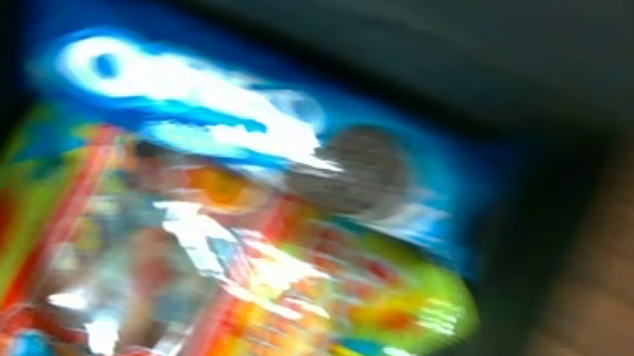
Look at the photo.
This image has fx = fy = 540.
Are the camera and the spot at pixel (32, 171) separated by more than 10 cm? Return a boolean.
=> True
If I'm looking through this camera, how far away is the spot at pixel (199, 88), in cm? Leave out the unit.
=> 17.6
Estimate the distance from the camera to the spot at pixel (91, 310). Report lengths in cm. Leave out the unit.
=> 18.2
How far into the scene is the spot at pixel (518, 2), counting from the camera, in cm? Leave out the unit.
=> 21.5
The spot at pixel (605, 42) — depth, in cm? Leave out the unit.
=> 21.6
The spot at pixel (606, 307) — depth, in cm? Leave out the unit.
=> 21.9
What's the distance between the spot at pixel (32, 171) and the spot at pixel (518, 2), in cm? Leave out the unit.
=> 19.3
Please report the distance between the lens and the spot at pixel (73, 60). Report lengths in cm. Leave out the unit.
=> 17.9
